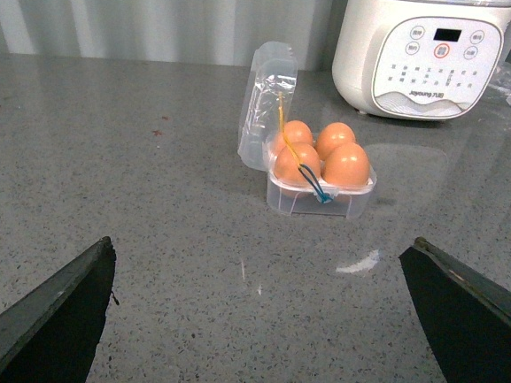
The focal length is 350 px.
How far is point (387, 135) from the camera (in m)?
0.488
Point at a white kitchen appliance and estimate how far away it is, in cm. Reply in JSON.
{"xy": [425, 24], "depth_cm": 43.4}
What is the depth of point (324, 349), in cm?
21.8
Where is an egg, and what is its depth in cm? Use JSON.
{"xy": [346, 165], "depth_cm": 31.2}
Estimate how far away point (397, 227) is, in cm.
32.2
